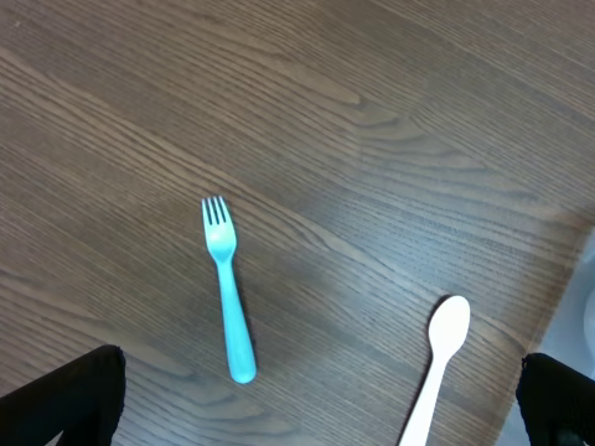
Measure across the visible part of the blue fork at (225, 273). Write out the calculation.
Physical span ~ 15.9 cm
Edges: (214, 197), (243, 383)
Span in pixels = sqrt((243 - 214)**2 + (383 - 197)**2) = 188 px
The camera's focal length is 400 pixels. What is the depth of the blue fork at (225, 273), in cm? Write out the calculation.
Depth = focal length * physical span / span in pixels = 400 * 15.9 / 188 = 33.8 cm
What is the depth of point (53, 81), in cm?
35.6
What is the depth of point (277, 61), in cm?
36.7
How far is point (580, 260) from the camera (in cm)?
36.6
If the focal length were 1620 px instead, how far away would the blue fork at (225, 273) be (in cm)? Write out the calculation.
Depth = focal length * physical span / span in pixels = 1620 * 15.9 / 188 = 137.0 cm
